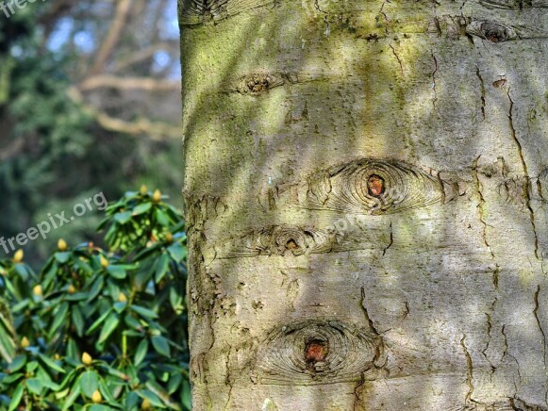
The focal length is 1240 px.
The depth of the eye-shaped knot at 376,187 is 1.45 m.
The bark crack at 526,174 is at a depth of 1.48 m.
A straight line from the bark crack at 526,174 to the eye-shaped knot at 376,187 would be 0.18 m long.
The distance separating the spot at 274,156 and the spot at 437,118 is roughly 0.20 m.
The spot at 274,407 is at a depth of 1.45 m.
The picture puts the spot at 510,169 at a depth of 1.47 m.
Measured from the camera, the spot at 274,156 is 1.48 m away.
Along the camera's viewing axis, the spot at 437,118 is 1.47 m out.
